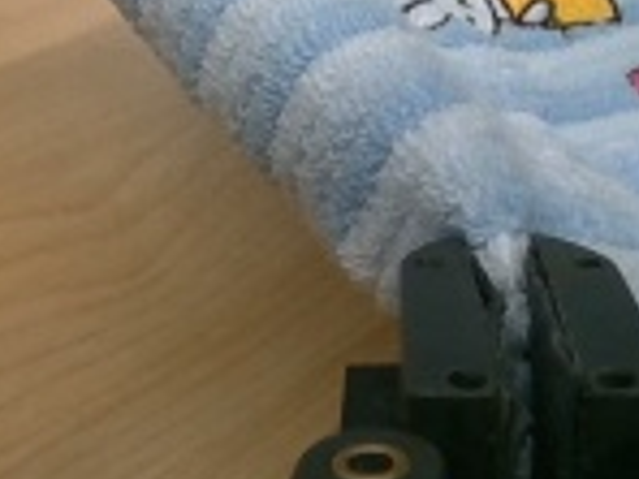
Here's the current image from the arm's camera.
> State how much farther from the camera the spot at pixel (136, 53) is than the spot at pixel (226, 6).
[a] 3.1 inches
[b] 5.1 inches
b
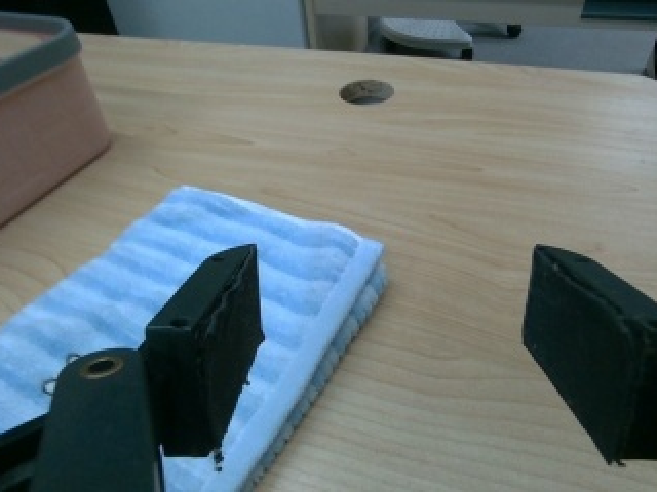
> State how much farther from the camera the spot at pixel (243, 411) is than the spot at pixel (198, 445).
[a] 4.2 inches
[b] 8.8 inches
a
